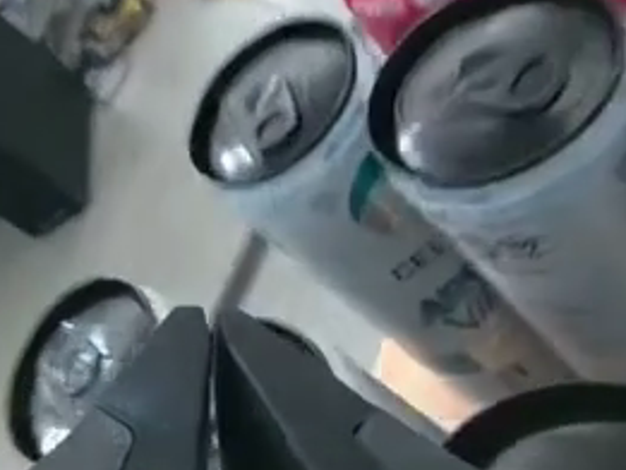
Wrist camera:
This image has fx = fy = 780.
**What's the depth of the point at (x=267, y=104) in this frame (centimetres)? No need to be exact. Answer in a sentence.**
By my estimate, the point at (x=267, y=104) is 21 cm from the camera.

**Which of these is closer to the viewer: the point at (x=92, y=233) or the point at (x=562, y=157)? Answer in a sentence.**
Checking the point at (x=92, y=233) against the point at (x=562, y=157), the one with less depth is the point at (x=562, y=157).

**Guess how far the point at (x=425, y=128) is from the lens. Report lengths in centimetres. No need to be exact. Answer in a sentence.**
The picture puts the point at (x=425, y=128) at a depth of 17 cm.

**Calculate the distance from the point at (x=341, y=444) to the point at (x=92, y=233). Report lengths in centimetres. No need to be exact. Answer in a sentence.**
The distance of the point at (x=341, y=444) from the point at (x=92, y=233) is about 230 cm.

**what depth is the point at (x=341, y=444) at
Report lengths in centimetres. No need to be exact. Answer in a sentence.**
The range from the camera to the point at (x=341, y=444) is 7 cm.

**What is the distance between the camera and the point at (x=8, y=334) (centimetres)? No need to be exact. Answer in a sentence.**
The point at (x=8, y=334) lies at roughly 226 cm from the camera.

